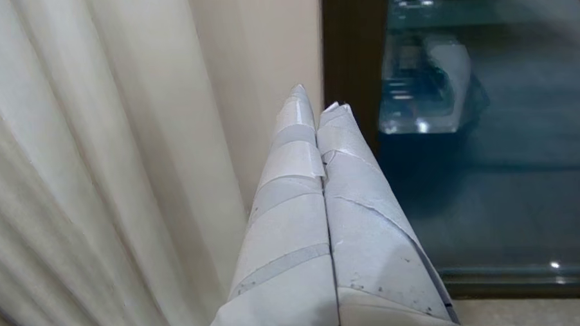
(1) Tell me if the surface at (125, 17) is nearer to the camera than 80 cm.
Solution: yes
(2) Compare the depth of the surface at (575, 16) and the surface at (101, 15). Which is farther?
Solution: the surface at (575, 16)
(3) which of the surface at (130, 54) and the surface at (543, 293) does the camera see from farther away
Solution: the surface at (543, 293)
